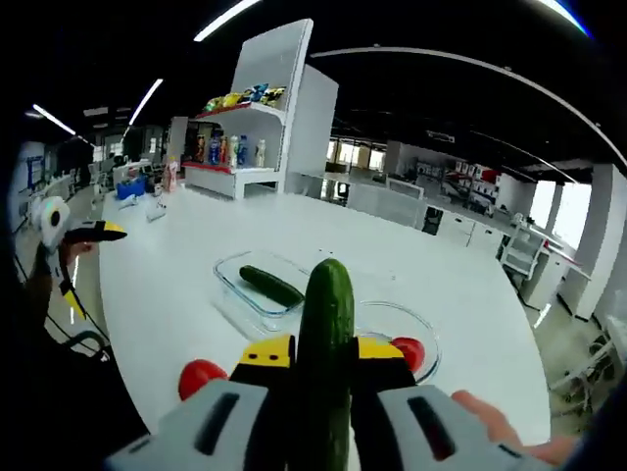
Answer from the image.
How far into the scene is pixel (408,295), counting from the camera (centimeters)? Round it. Just the number. -> 46
Looking at this photo, what's the depth of pixel (501,186) (centimeters)? Round it. Just the number. -> 470
depth from camera for pixel (284,104)
Report lengths in centimeters. Round it. Just the number. -> 107
Measure the straight-line distance from pixel (186,235) to pixel (416,355). Report lengths in centimeters. Round it. Just the number. -> 69
how much farther is pixel (268,102) compared to pixel (210,215)
Report lengths in centimeters. Round it. Just the number. -> 27
